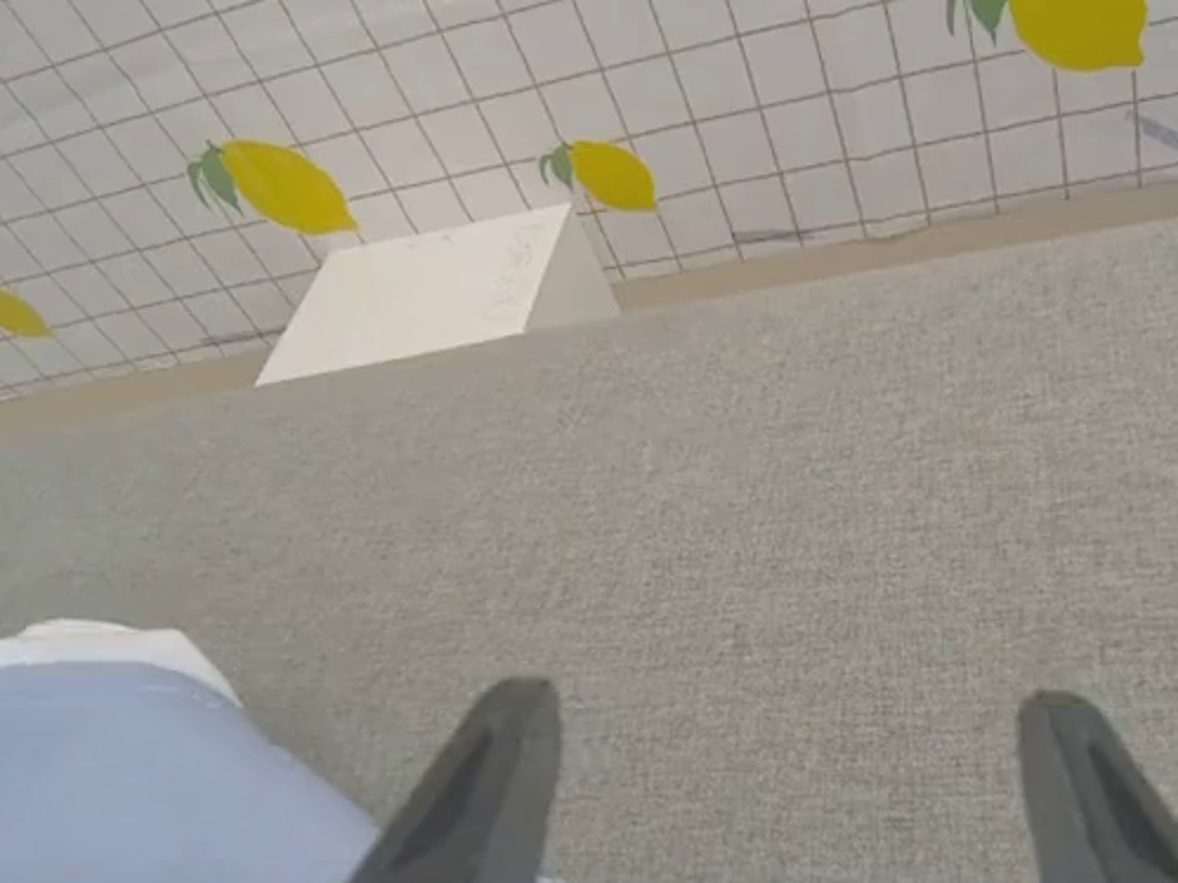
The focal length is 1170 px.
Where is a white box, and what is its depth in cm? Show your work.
Pixel: (487, 279)
Opposite edges: (294, 317), (595, 259)
Apparent size = √((595 − 294)² + (317 − 259)²) = 307 px
True size ≈ 22.0 cm
Distance = focal length × true size / apparent size = 1170 × 22.0 / 307 = 83.8 cm
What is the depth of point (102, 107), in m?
0.796
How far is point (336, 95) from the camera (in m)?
0.767
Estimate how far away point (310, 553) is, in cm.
31.1
